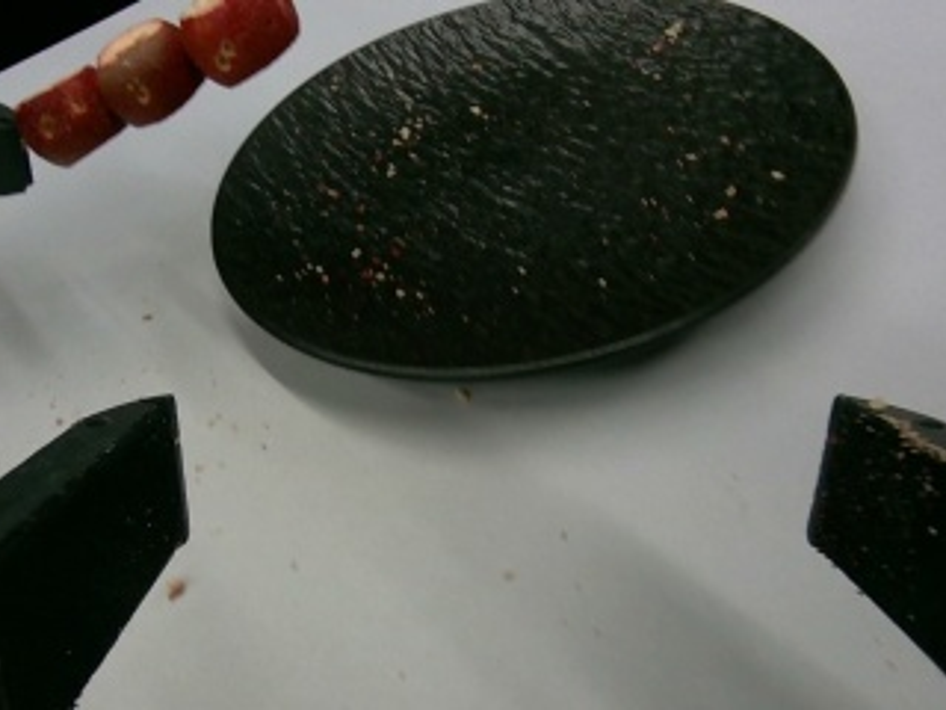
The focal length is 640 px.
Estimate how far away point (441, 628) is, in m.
0.143
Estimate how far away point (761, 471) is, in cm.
14.9
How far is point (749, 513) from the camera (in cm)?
14.4
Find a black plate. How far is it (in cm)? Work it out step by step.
Pixel: (557, 170)
Endpoints: (220, 189), (841, 189)
Apparent size = 841 − 220 = 621 px
Real size ≈ 19.9 cm
Depth = focal length × real size ÷ apparent size = 640 × 19.9 ÷ 621 = 20.5 cm
